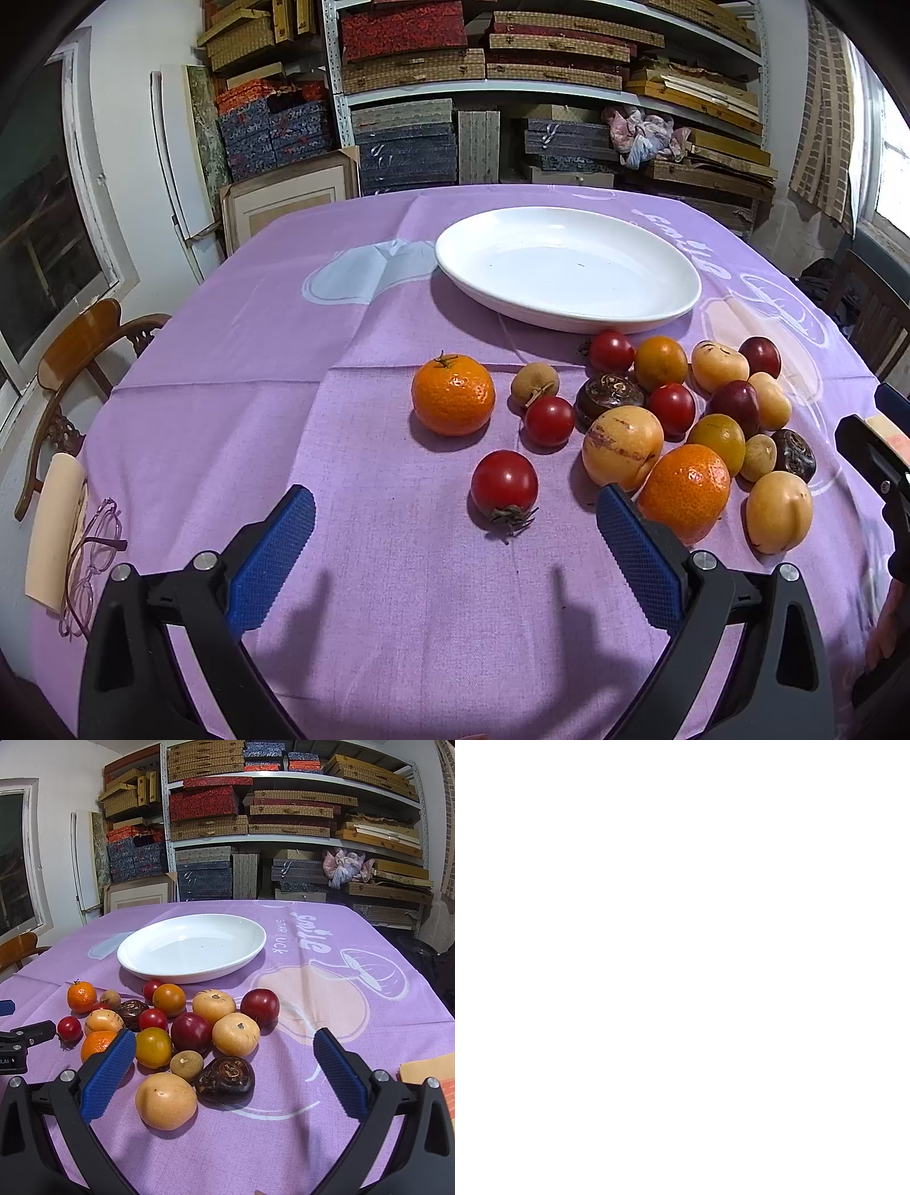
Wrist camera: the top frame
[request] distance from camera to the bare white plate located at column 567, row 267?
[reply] 32.6 cm, roughly.
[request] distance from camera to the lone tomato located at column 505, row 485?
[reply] 14.8 cm, roughly.
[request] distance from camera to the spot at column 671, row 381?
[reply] 18.8 cm, roughly.
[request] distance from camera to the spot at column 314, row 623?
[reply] 12.8 cm, roughly.
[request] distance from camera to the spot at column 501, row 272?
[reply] 32.4 cm, roughly.
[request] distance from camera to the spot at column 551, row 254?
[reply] 35.1 cm, roughly.
